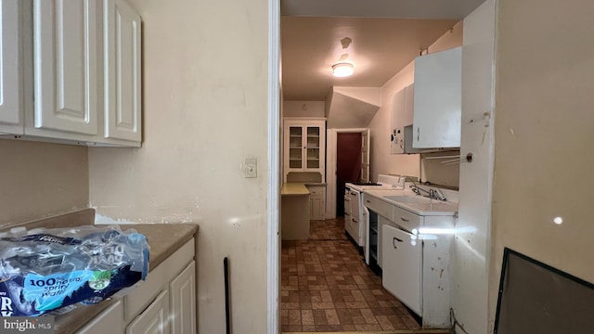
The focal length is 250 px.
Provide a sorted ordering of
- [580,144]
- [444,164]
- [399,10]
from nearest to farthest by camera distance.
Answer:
[580,144] → [399,10] → [444,164]

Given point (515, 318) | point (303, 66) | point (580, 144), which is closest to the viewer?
point (580, 144)

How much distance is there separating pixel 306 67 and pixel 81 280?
3.53 metres

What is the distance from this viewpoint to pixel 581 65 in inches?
40.0

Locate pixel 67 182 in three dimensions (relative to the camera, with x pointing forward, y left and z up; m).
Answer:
(1.29, 1.18, -0.08)

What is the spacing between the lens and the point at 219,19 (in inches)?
56.3

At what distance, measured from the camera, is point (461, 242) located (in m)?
1.80

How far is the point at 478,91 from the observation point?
5.27 feet

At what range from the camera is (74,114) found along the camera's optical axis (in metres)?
0.96

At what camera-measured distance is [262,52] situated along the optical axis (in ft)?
4.73

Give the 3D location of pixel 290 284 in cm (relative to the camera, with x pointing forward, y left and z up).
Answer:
(261, 7, -122)

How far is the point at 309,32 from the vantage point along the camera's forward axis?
2623 millimetres

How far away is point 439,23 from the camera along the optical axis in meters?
2.41

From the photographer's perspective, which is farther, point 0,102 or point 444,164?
point 444,164

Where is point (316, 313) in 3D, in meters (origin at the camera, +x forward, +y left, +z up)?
(2.12, -0.16, -1.23)

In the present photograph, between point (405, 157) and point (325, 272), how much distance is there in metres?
1.94

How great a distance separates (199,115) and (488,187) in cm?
177

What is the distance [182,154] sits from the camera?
1.45 m

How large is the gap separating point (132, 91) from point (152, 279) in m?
0.95

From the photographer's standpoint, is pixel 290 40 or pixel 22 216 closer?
pixel 22 216

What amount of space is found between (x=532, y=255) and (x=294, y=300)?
70.4 inches

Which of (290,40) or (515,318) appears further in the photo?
(290,40)

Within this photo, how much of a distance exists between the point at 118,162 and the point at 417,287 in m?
2.22
